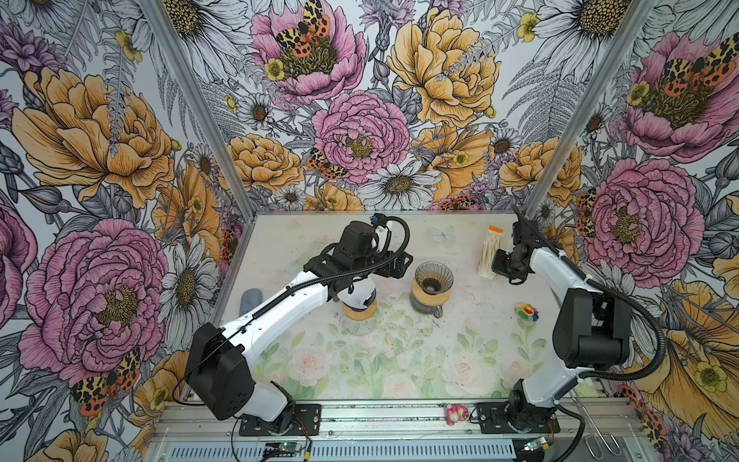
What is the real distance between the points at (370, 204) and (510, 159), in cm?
56.7
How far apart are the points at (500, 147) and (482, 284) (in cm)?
49.4
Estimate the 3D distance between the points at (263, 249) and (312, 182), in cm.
32.5
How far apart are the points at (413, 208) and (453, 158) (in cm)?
28.0
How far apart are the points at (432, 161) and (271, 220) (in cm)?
70.1
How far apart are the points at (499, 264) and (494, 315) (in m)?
0.19
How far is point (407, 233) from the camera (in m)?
0.60
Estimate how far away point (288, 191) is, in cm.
119.9
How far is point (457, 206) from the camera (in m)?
1.27
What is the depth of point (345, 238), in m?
0.60
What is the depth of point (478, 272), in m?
1.03
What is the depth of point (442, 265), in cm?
87.0
